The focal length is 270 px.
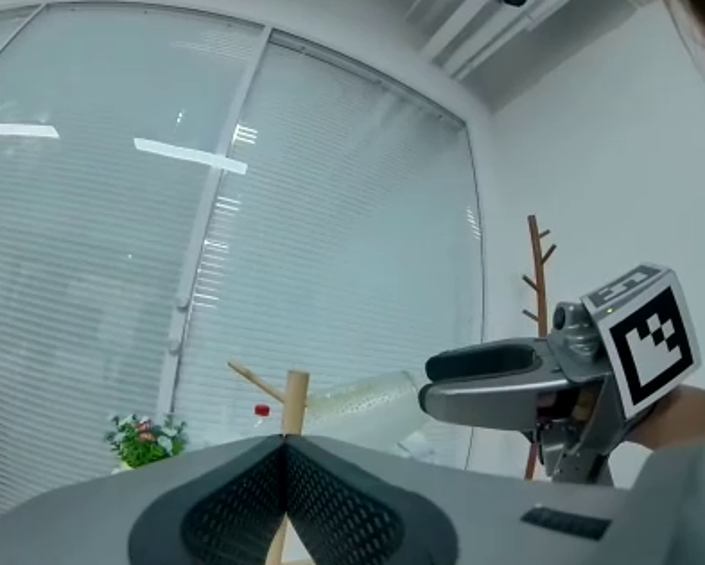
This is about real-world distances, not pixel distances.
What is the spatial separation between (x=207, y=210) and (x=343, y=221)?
40.5 cm

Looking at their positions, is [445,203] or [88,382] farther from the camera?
[445,203]

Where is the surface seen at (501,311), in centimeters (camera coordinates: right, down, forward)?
(64.7, 11.7, 114.8)

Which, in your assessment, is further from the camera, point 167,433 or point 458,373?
point 167,433

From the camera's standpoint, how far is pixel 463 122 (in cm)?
133.1

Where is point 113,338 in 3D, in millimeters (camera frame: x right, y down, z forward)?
(-538, 126, 459)

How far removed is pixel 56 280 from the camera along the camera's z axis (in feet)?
1.32

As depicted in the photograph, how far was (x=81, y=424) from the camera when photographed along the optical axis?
14.83 inches

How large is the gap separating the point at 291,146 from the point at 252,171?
6.71 inches

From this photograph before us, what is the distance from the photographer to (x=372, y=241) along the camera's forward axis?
2.876 feet

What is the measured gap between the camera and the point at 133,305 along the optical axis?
1.630 feet

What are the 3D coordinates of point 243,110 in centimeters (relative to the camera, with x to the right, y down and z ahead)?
(-32.4, -56.2, 74.1)

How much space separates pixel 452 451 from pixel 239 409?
80.2cm

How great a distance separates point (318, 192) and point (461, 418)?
764 mm

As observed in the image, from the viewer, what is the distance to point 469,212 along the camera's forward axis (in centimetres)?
117.7

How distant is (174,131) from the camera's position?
0.61 m

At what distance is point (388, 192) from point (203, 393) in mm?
859

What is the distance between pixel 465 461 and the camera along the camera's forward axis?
94.6 centimetres

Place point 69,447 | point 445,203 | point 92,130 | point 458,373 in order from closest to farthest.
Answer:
1. point 458,373
2. point 69,447
3. point 92,130
4. point 445,203

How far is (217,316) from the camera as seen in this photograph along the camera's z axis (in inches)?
23.69

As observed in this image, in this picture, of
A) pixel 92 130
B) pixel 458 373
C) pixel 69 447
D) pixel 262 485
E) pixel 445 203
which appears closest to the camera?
pixel 262 485

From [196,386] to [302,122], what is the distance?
878 millimetres

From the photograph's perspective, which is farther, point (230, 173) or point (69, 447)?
point (230, 173)
